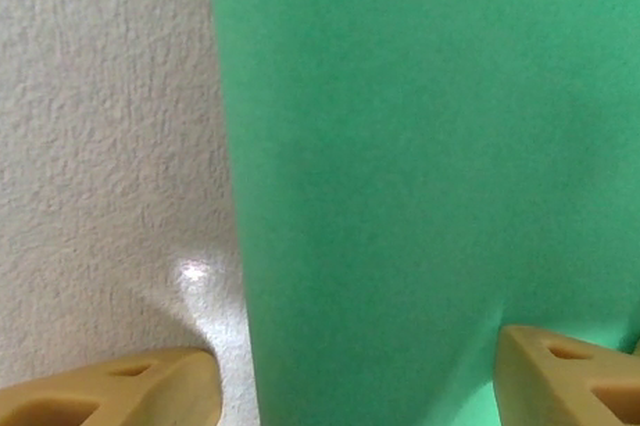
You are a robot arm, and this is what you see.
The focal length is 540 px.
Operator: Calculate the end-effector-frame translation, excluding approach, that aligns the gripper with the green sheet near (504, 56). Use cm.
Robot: right by 1.8 cm; up by 5.5 cm
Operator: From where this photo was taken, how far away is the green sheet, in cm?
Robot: 6.2 cm
